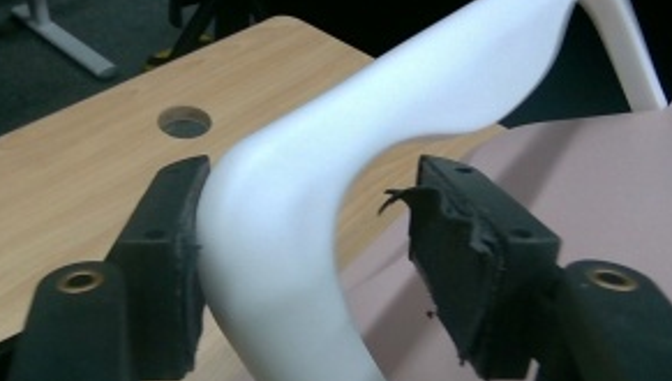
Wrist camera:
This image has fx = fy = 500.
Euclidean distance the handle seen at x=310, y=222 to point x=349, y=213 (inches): 12.9
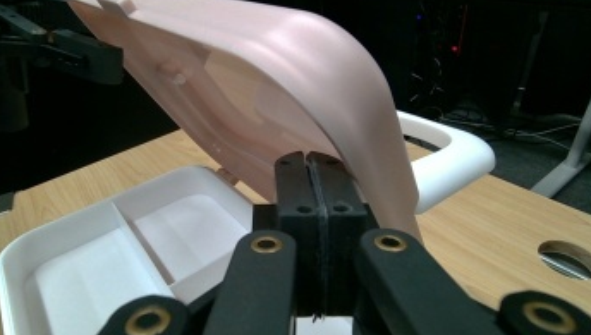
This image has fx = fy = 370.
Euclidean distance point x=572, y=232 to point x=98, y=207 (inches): 18.0
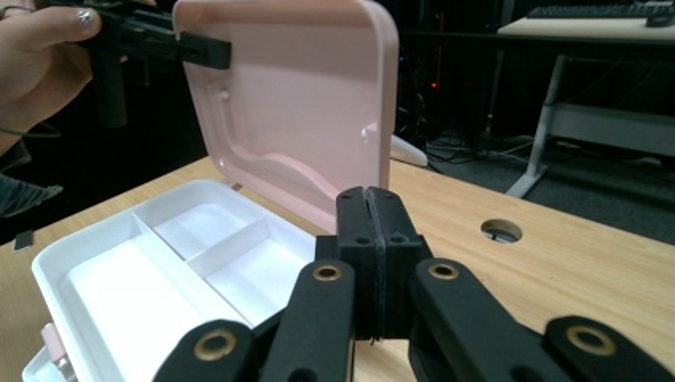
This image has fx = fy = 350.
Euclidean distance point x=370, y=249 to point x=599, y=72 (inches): 80.6
